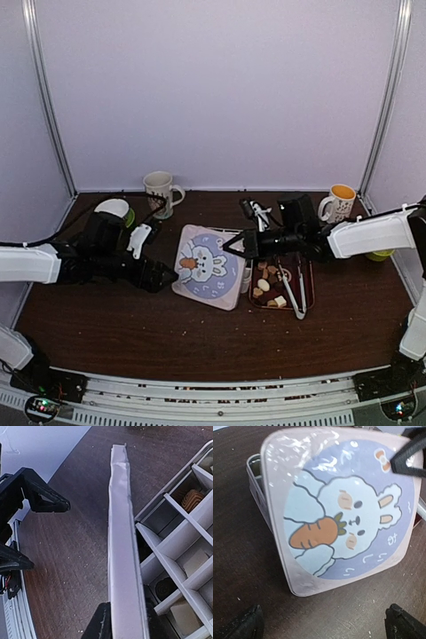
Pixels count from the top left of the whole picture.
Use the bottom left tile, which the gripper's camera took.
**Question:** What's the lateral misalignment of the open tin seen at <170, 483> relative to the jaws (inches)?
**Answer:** About 2.0 inches right, I think.

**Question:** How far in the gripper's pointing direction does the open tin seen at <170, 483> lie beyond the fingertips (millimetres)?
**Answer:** Approx. 143 millimetres.

